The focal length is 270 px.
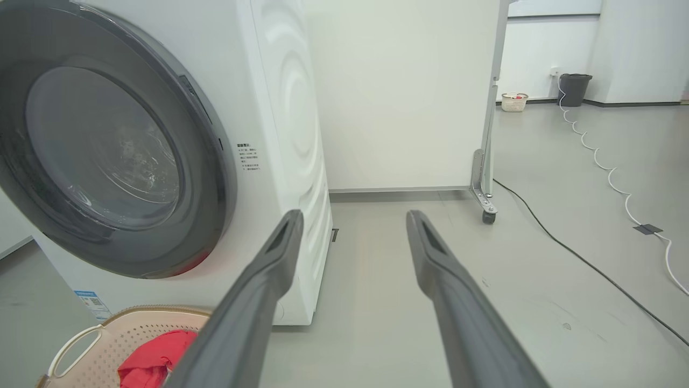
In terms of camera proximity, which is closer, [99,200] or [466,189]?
[99,200]

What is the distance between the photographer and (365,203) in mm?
1171

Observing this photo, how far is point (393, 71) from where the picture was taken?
3.020 ft

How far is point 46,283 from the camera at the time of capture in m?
0.877

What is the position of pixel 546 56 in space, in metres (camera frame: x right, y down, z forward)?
(2.142, -1.404, 2.642)

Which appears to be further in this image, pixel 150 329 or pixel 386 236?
pixel 386 236

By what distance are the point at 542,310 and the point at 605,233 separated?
0.474 metres

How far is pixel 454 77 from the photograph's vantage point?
91.2 cm

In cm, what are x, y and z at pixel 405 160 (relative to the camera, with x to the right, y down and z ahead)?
(26.2, -12.6, 106.7)

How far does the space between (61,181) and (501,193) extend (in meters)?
1.388

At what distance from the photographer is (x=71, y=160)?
462 millimetres

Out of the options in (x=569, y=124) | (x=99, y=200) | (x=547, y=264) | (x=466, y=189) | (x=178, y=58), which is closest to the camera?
(x=178, y=58)

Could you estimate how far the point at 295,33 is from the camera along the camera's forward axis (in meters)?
0.574

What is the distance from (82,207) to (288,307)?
439 millimetres

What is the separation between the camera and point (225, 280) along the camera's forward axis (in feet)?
1.823

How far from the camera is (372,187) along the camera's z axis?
1134 millimetres

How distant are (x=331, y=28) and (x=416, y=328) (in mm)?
927
